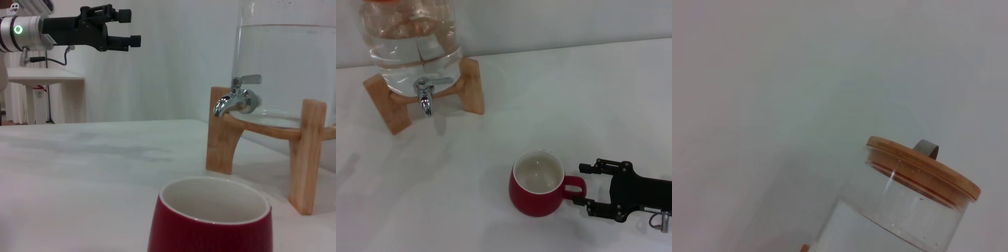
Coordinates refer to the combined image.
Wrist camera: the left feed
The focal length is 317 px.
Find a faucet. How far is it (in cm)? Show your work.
Pixel: (236, 98)
Edges: (235, 77), (239, 112)
Size in pixels = √((239 - 235)² + (112 - 77)²) = 35 px
Real size ≈ 4.8 cm
Distance from the camera = focal length × real size / size in pixels = 317 × 4.8 / 35 = 43.5 cm
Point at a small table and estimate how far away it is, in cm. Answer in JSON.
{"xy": [42, 75], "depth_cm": 226.3}
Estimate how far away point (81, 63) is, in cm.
233.9
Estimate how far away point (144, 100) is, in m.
1.34
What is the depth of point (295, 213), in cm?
41.6
